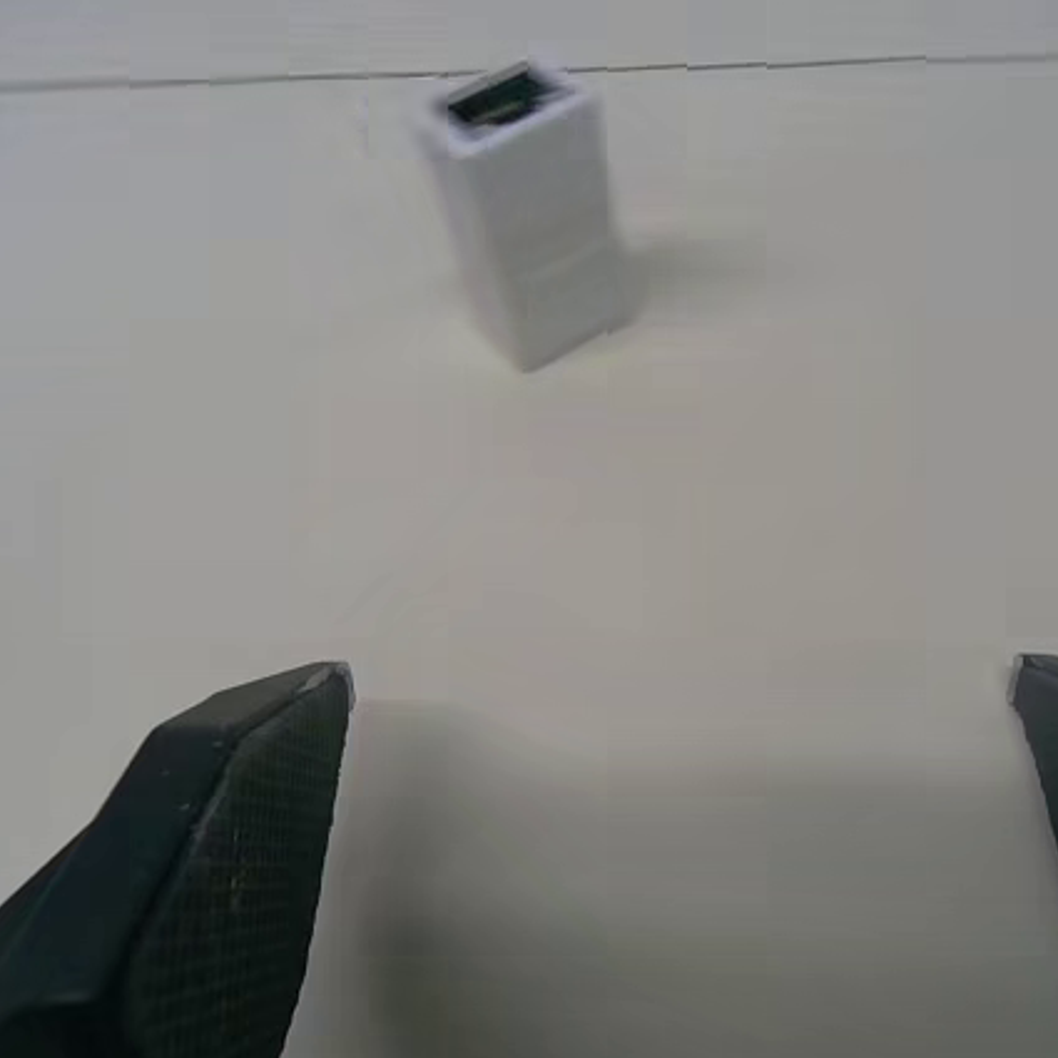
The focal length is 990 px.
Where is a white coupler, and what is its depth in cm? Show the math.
Location: (529, 205)
Endpoints: (491, 73), (579, 348)
Size in pixels = √((579 − 491)² + (348 − 73)²) = 289 px
Real size ≈ 3.7 cm
Depth = focal length × real size / size in pixels = 990 × 3.7 / 289 = 12.7 cm
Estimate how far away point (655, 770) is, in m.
0.10
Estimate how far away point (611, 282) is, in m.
0.13
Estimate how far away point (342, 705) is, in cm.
9.3
